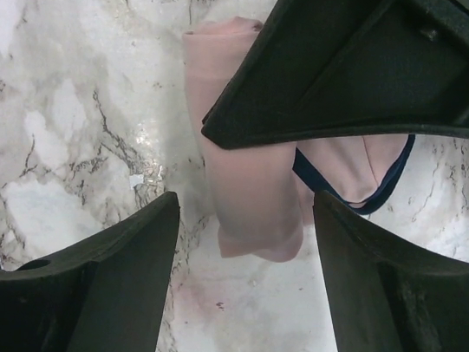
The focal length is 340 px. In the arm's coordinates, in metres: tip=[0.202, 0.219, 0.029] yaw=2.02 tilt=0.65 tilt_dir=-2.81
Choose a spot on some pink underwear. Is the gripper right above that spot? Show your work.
Pink underwear: pixel (213, 65)
Spot straight below the gripper: (245, 198)
Offset right in the picture ≈ -0.012 m
Offset up in the picture ≈ 0.057 m
Picture right, in the arm's axes = (cos(yaw), sin(yaw)) = (cos(2.02), sin(2.02)) = (-0.434, 0.901)
Picture up, in the arm's axes = (-sin(yaw), cos(yaw)) = (-0.901, -0.434)
Move = offset right × picture right + offset up × picture up = -0.012 × (-0.434, 0.901) + 0.057 × (-0.901, -0.434) = (-0.046, -0.036) m
New position = tip + move = (0.202, 0.219) + (-0.046, -0.036) = (0.156, 0.183) m
Distance to move = √((-0.046)² + (-0.036)²) = 0.058 m
Lined up (within 0.02 m)? 0.058 ≥ 0.02, so no
